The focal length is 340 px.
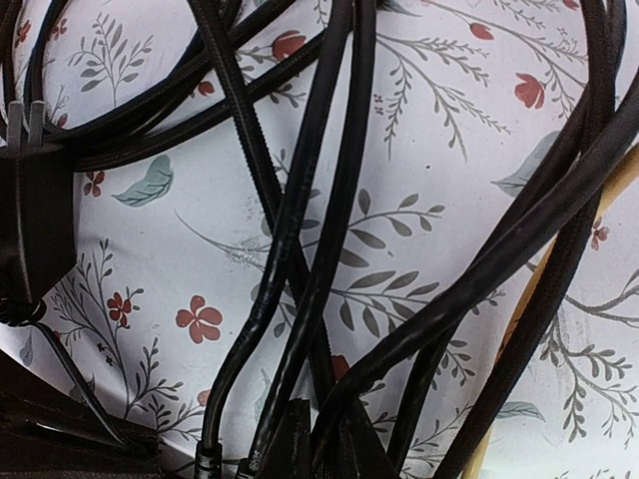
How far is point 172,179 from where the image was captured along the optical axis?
0.104 m

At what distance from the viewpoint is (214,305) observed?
104 mm

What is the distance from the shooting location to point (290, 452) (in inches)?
2.52

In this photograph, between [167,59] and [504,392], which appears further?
[167,59]

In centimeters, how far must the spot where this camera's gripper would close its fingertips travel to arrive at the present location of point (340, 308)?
3.2

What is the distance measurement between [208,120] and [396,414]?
0.110 m

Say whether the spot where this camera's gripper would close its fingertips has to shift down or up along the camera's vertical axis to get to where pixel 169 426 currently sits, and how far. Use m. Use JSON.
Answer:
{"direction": "down", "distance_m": 0.022}

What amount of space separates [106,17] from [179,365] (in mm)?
149

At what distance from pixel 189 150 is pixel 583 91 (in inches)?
5.23

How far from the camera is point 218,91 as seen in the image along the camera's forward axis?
0.330 ft

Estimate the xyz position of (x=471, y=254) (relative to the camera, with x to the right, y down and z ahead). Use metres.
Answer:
(0.043, 0.005, 0.091)

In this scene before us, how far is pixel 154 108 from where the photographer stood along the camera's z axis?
9.9cm

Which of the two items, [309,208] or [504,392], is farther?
[309,208]

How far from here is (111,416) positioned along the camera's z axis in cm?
10.0

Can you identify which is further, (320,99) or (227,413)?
(227,413)

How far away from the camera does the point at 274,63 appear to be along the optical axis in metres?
0.097

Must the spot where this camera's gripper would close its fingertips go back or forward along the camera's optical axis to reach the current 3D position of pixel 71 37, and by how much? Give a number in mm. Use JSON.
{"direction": "forward", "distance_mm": 18}

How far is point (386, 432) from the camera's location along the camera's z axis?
0.098m

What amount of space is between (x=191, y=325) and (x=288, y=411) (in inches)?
1.77

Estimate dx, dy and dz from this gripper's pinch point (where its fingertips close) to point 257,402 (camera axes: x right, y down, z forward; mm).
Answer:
(-23, 3, 10)

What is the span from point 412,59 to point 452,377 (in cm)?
9.8

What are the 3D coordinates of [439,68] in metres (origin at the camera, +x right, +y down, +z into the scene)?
(0.036, -0.051, 0.090)

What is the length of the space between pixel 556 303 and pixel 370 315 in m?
0.052

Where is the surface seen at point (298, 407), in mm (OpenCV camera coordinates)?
(-6, 45, 83)

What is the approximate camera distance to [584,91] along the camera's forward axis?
80 millimetres
